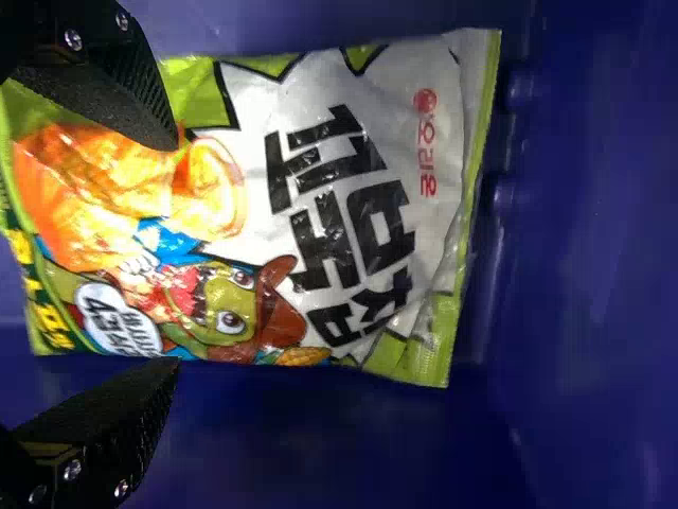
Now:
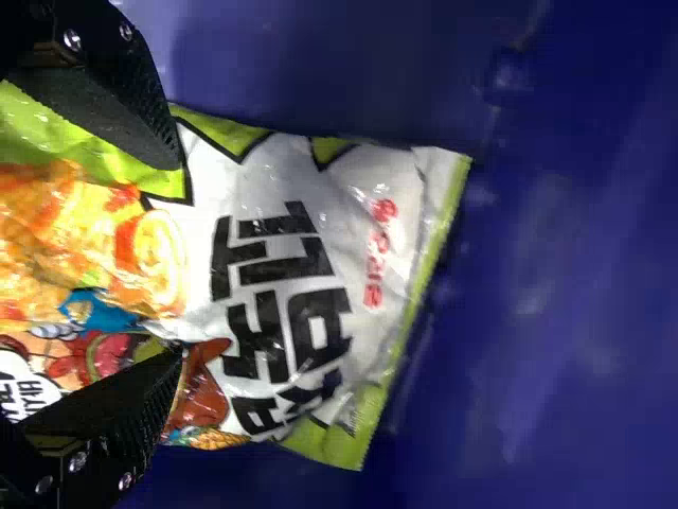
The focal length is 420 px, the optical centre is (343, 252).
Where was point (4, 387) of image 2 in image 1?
[112, 318]
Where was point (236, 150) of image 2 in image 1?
[275, 72]
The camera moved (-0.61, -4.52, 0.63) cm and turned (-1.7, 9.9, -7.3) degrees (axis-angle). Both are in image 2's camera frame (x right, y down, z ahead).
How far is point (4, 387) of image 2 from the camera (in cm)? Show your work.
Match in image 1: (112, 318)
Lens distortion: small
Without the rotation = (112, 318) rotated by (1.7, -9.9, 7.3) degrees = (1, 274)
Disparity in y = 274 - 387 = -113 px
Pixels from centre = 274 - 252 = 22 px
Depth = (focal length × move down - pixels from centre × move ahead) / disparity = (420 × (-4.52) - 22 × 0.63) / (-113) = (-1898.4 - 13.86) / (-113) = -1912.26 / (-113) = 16.9 cm
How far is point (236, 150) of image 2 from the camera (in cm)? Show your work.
Match in image 1: (275, 72)
Lens distortion: small
Without the rotation = (275, 72) rotated by (1.7, -9.9, 7.3) degrees = (222, 37)
Disparity in y = 37 - 150 = -113 px
Pixels from centre = 37 - 252 = -215 px
Depth = (focal length × move down - pixels from centre × move ahead) / disparity = (420 × (-4.52) - (-215) × 0.63) / (-113) = (-1898.4 - (-135.45)) / (-113) = -1762.95 / (-113) = 15.6 cm
